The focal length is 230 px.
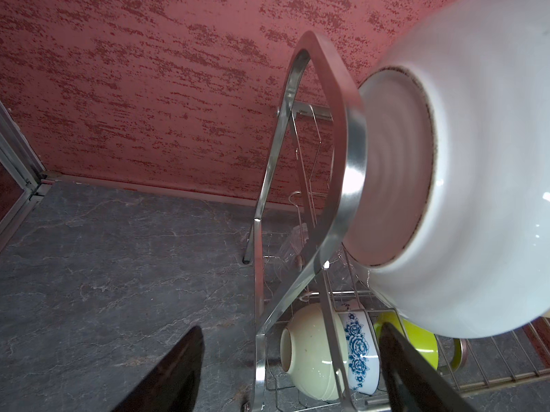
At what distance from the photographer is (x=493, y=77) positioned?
8.9 cm

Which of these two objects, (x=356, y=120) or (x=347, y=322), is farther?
(x=347, y=322)

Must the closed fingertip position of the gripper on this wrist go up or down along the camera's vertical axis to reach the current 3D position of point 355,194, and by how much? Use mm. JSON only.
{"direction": "up", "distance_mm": 56}

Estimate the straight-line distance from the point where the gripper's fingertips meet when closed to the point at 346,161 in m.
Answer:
0.075

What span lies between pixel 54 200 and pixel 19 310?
0.194 metres

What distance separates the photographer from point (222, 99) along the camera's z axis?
1.342 ft

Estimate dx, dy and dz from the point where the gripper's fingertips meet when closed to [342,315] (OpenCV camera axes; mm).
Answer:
(94, 99, 241)

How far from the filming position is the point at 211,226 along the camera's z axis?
0.525m

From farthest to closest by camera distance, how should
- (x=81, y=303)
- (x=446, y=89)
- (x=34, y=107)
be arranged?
(x=34, y=107), (x=81, y=303), (x=446, y=89)

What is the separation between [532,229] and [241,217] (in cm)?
50.6

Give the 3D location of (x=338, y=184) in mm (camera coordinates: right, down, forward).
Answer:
(31, -10, 109)

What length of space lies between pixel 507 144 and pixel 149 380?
5.73 inches

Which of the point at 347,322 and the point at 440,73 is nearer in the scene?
the point at 440,73

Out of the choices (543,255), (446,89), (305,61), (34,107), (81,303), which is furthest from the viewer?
(34,107)

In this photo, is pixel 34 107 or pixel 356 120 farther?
pixel 34 107

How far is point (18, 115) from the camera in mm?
437

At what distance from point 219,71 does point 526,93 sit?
37.9cm

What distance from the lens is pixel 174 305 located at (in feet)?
1.375

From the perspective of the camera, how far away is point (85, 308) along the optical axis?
0.390 m

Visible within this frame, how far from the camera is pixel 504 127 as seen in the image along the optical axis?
0.085 m

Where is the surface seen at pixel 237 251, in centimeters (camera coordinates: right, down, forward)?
(-7.8, 9.1, 50.4)

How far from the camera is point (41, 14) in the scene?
0.326 metres

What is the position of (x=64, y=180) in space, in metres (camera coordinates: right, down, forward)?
(-0.440, -0.050, 0.520)

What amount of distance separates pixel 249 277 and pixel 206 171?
241mm

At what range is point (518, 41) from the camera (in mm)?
86

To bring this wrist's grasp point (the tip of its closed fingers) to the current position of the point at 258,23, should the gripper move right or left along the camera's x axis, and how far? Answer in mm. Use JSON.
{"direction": "left", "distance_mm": 28}

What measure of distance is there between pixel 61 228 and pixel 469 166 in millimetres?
596
